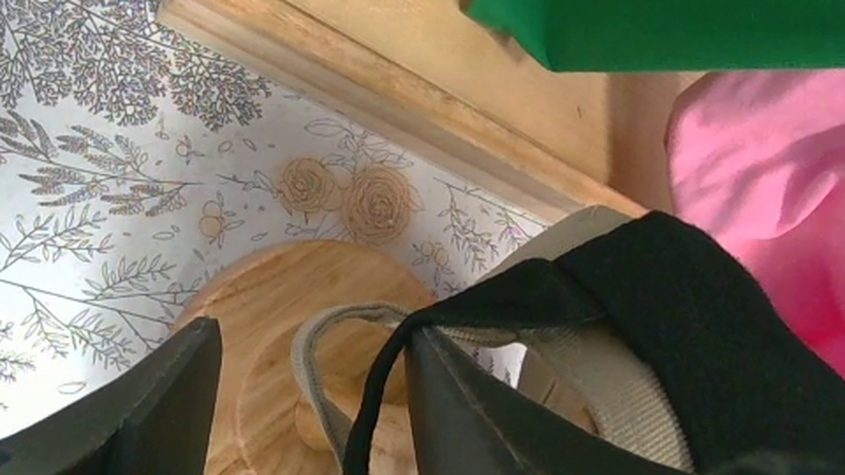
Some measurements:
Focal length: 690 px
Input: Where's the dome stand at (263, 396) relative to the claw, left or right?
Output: left
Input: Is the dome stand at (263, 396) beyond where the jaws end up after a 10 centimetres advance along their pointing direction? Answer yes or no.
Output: no
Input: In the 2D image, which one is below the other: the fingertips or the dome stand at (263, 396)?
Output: the dome stand at (263, 396)
